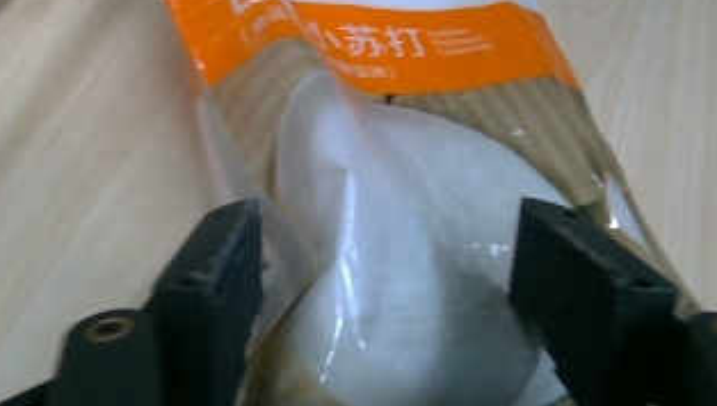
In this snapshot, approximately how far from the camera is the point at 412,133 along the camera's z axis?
11.7 centimetres

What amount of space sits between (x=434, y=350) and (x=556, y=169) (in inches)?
2.88

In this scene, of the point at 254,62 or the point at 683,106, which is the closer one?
the point at 254,62

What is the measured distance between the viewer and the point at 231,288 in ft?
0.237

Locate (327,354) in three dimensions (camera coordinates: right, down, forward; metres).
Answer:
(-0.005, 0.023, 0.076)

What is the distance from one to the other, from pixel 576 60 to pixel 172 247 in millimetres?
153

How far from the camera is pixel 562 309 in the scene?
0.268 feet

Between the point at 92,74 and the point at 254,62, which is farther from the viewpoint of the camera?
the point at 92,74

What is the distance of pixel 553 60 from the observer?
164 mm

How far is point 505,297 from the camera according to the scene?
95mm

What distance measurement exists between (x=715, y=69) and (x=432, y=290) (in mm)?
182

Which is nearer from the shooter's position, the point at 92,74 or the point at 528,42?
the point at 92,74

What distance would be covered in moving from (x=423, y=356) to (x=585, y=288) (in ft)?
0.090

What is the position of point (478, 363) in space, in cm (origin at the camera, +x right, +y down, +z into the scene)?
(2.0, 2.8, 8.5)

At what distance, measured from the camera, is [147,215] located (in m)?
0.126

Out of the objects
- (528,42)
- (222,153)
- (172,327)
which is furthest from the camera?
(528,42)

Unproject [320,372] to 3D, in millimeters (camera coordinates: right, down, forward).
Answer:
(-6, 26, 75)

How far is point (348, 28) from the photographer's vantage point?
0.141m

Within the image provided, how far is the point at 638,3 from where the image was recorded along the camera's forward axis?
0.204 meters

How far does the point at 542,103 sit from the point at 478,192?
5.3 cm

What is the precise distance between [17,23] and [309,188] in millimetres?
118

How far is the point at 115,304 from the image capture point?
115mm

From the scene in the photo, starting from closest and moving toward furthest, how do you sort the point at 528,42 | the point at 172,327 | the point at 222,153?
the point at 172,327, the point at 222,153, the point at 528,42
